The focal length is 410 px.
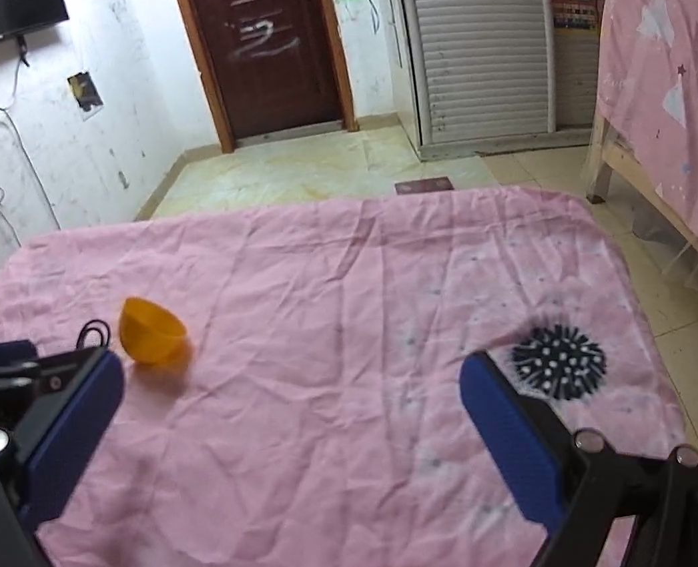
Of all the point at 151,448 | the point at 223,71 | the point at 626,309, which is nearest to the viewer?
the point at 151,448

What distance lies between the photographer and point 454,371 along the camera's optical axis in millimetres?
198

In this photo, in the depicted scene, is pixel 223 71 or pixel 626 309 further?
pixel 223 71

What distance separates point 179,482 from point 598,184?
1.813 m

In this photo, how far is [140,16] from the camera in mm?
1866

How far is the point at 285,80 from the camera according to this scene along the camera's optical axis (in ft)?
7.616

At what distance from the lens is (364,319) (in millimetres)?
233

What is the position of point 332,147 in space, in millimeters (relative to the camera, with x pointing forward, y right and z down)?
(2320, -85, -797)

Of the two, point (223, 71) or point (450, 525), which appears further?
point (223, 71)

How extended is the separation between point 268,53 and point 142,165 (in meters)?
1.042

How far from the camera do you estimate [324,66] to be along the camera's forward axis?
7.499ft

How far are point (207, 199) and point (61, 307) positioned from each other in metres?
1.911

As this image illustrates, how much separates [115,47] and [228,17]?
0.732m

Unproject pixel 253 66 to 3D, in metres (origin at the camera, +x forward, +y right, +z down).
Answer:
(2.241, -0.566, -1.342)

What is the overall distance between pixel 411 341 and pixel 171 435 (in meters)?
0.134

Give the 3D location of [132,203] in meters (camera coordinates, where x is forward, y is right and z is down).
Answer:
(1.860, -1.098, -0.396)

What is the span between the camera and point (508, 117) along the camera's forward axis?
73.78 inches

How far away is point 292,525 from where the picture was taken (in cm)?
14.8

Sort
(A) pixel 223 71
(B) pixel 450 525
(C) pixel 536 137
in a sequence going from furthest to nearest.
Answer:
1. (A) pixel 223 71
2. (C) pixel 536 137
3. (B) pixel 450 525

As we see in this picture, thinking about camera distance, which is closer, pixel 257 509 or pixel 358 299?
pixel 257 509

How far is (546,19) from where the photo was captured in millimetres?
1521

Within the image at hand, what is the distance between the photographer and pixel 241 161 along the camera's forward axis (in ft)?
7.821

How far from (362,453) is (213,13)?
8.586 feet
